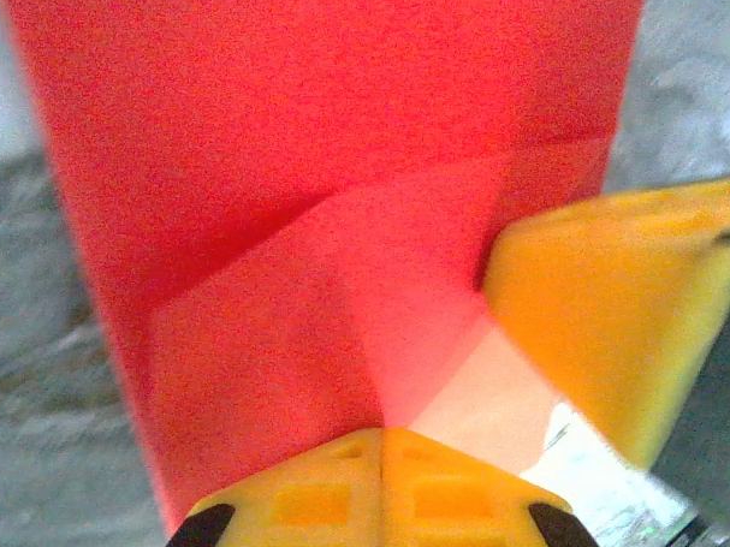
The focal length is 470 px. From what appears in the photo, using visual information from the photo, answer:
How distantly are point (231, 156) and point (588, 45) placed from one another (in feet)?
0.22

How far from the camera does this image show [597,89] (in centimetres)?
8.9

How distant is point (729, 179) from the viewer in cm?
9.2

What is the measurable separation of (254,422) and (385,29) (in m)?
0.06

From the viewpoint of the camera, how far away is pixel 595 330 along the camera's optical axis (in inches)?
2.73

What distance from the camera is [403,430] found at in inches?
3.43

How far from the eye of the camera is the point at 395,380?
8.7 centimetres

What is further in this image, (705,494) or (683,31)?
(683,31)

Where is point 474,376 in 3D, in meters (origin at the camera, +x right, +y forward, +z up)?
(0.024, 0.103, -0.023)

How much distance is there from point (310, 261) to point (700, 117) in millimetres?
111

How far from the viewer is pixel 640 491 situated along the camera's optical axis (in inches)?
9.12

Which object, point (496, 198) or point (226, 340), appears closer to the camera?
point (226, 340)

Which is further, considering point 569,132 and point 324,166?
point 569,132

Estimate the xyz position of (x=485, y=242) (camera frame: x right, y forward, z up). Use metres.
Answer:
(0.022, 0.088, 0.006)

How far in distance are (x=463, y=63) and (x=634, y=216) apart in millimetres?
37

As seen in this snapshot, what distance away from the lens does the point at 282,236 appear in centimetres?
6.3

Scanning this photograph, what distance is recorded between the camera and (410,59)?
6.4cm

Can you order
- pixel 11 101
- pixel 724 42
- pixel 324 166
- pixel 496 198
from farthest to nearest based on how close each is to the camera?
pixel 724 42, pixel 496 198, pixel 324 166, pixel 11 101

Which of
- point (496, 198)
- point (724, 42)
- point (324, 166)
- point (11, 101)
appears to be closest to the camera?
point (11, 101)

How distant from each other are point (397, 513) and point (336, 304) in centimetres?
3.0

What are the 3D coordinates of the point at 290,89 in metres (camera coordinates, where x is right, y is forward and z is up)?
(-0.009, 0.057, 0.022)

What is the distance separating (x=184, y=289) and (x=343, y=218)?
0.077 feet

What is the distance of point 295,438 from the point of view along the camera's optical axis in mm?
78
